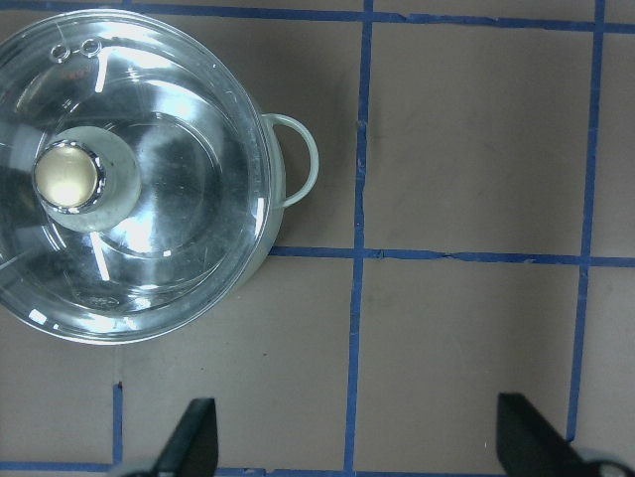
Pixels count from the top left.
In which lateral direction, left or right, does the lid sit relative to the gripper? left
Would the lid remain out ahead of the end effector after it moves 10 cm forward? yes
